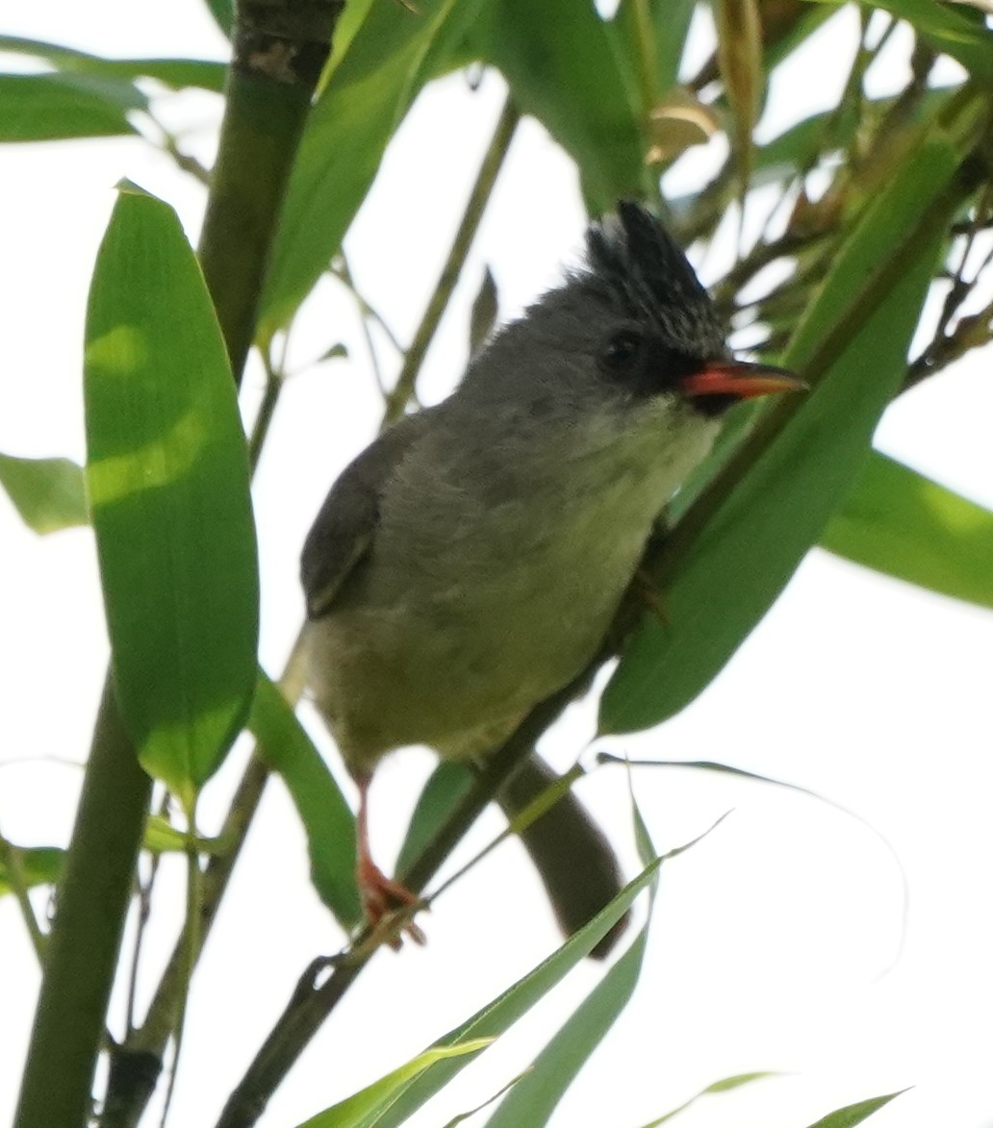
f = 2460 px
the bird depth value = 27.7 cm
